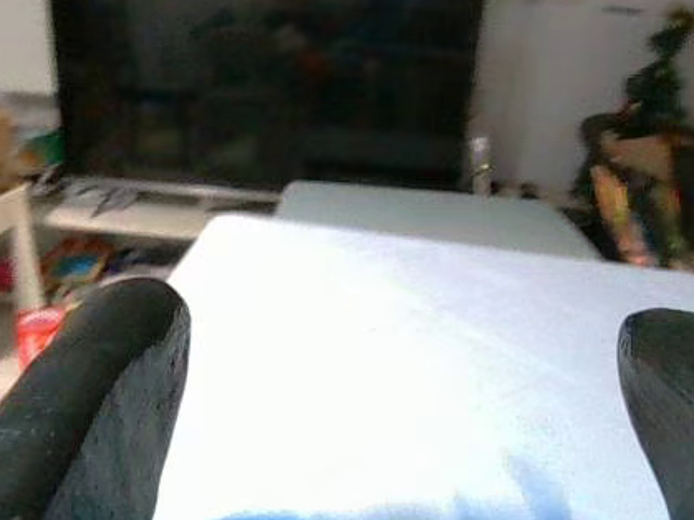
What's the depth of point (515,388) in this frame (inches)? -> Maybe 17.0 in.
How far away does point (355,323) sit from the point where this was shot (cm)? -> Around 50.7 cm.
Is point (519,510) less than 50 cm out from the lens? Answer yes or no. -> Yes.
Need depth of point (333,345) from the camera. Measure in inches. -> Estimated at 18.6 in.
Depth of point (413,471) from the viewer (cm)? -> Looks like 34.7 cm.
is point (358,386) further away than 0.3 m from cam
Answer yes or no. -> Yes.
